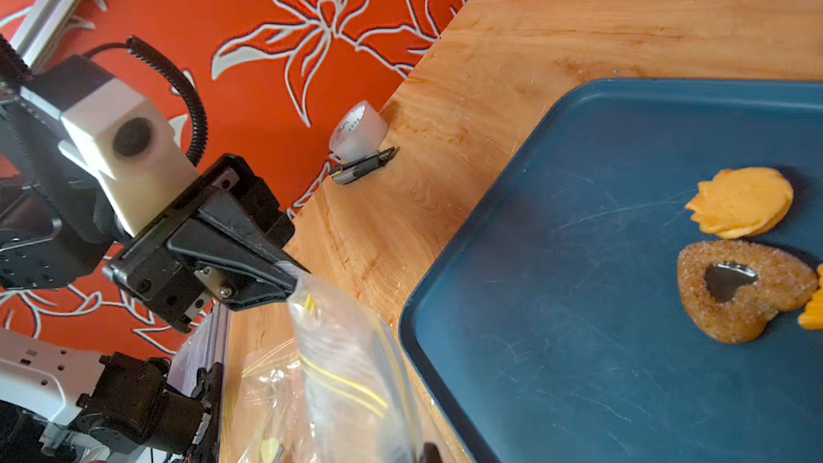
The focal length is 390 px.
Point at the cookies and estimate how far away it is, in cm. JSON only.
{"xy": [744, 286], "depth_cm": 18.3}
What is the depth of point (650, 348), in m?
0.206
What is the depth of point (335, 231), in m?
0.571
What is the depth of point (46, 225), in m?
0.266
